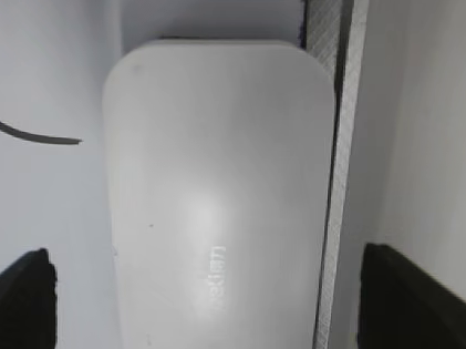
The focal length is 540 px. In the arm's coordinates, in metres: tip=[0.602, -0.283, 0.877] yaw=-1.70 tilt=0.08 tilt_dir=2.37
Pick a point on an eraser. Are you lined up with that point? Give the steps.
Eraser: pixel (214, 224)
Where the gripper would land: (208, 208)
Gap right in the image ≈ 0.002 m
Gap up in the image ≈ -0.005 m
Image right, in the arm's axes = (cos(yaw), sin(yaw)) = (cos(-1.70), sin(-1.70)) = (-0.129, -0.992)
Image up, in the arm's axes = (-sin(yaw), cos(yaw)) = (0.992, -0.129)
Move = gap right × image right + gap up × image up = 0.002 × (-0.129, -0.992) + (-0.005) × (0.992, -0.129) = (-0.005, -0.001) m
Goal = tip + move = (0.602, -0.283) + (-0.005, -0.001) = (0.597, -0.284) m
Distance to move = √((-0.005)² + (-0.001)²) = 0.005 m
Lined up (within 0.02 m)? 0.005 < 0.02, so yes
